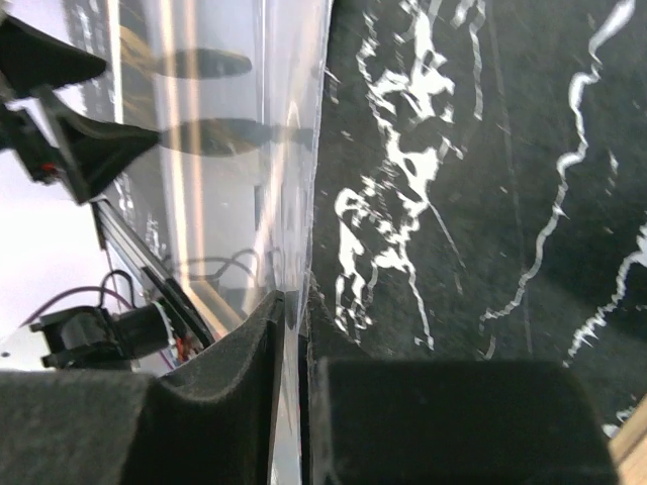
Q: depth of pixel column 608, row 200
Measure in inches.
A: I'd estimate 5.4 inches.
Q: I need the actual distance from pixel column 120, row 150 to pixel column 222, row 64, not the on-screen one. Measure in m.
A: Around 0.105 metres.
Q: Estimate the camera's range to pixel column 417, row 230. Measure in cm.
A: Maybe 20.2 centimetres.
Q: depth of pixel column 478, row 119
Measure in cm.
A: I'd say 16.4 centimetres.
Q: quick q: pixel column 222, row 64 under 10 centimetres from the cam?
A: Nope
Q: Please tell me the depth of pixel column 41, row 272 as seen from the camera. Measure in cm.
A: Roughly 74.6 centimetres from the viewpoint.
